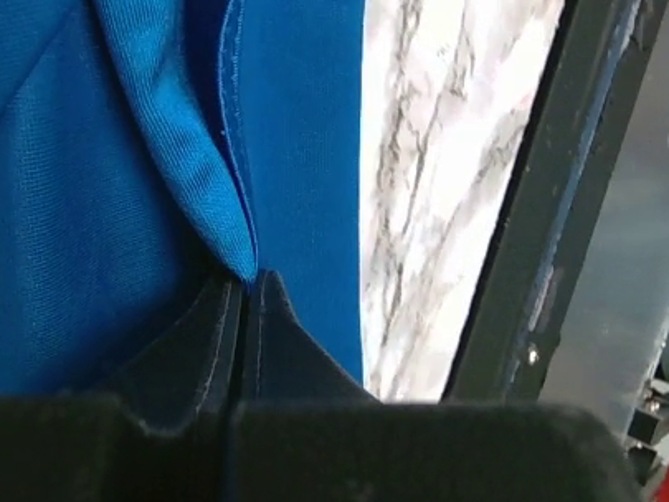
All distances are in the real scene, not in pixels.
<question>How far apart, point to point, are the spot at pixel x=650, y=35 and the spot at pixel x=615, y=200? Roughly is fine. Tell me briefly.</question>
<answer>approx 10 cm</answer>
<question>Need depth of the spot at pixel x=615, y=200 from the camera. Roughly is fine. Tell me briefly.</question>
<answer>About 42 cm from the camera.</answer>
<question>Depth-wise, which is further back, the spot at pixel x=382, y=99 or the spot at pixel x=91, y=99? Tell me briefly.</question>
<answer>I think the spot at pixel x=382, y=99.</answer>
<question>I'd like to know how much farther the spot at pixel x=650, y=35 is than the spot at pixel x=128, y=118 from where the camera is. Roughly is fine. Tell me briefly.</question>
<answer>Something like 26 cm.</answer>
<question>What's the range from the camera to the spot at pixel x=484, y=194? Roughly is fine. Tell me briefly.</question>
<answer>The depth is 26 cm.</answer>
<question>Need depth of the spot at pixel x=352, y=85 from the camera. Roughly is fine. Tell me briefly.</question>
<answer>It's about 15 cm away.</answer>
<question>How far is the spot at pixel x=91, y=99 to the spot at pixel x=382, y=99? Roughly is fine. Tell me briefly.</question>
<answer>approx 10 cm</answer>
